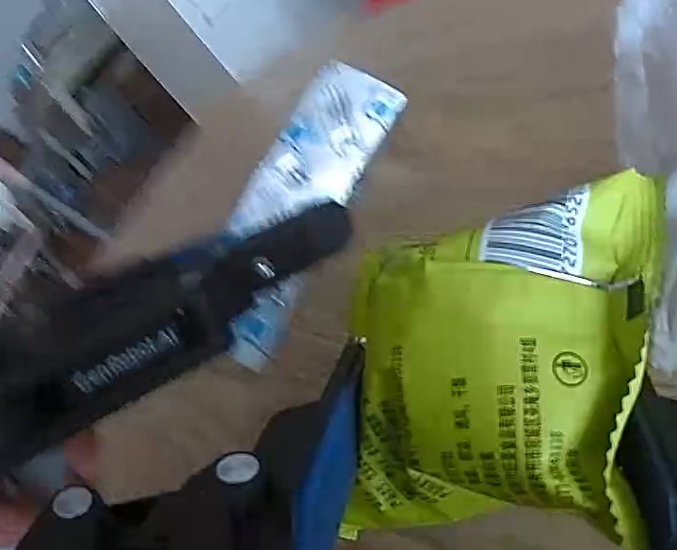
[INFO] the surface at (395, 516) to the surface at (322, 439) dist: 3.7 cm
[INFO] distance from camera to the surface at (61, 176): 336.6 cm
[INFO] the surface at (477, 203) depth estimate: 24.3 cm
